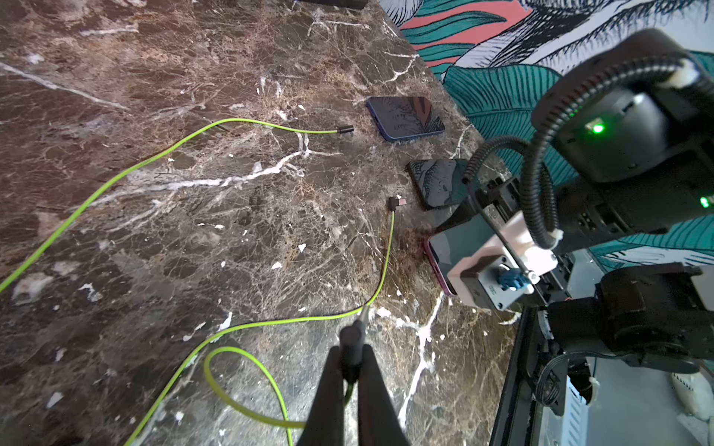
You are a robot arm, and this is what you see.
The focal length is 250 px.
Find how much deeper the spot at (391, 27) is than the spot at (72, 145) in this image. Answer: 13.5 inches
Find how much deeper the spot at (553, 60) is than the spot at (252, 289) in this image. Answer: 10.3 inches
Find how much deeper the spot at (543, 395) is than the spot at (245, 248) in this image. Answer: 3.4 inches
